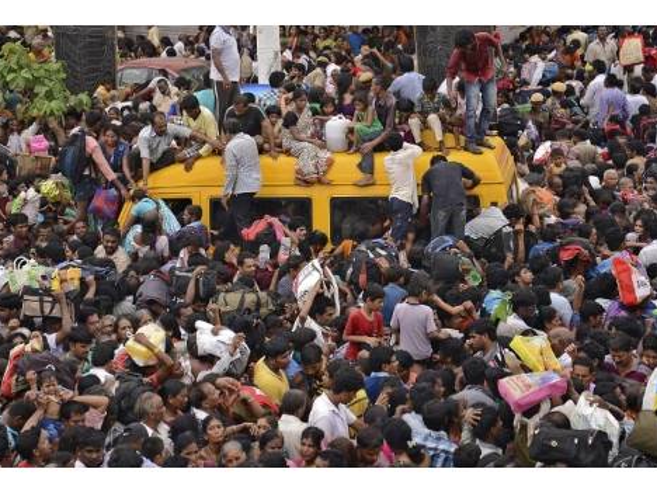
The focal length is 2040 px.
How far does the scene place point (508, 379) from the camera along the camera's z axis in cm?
1132

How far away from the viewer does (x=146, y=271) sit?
13.8m

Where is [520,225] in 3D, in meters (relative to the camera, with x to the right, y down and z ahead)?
(1.37, -0.15, 14.66)

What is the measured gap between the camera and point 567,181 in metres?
16.3

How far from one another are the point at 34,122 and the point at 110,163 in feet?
8.97

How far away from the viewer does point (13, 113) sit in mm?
18263

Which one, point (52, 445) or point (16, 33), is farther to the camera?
point (16, 33)

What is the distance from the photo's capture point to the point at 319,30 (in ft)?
79.7

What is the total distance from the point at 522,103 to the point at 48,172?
18.1 feet

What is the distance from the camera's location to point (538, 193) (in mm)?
15615

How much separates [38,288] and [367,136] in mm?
3128

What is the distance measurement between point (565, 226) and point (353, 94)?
8.34 feet

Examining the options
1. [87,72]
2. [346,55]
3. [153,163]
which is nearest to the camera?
[153,163]

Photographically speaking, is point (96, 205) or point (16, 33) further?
point (16, 33)

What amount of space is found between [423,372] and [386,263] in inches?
80.9

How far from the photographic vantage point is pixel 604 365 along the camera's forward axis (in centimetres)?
1196

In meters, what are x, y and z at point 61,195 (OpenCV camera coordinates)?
(-2.05, -0.39, 15.62)

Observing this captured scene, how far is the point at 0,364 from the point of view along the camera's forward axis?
464 inches

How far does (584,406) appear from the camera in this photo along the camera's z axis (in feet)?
36.5

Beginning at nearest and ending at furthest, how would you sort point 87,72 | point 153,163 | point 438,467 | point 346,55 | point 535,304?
point 438,467
point 535,304
point 153,163
point 87,72
point 346,55

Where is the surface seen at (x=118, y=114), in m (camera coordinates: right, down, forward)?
(-1.76, -1.11, 17.14)

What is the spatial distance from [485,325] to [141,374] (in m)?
2.08

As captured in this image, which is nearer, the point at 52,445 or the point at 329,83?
the point at 52,445
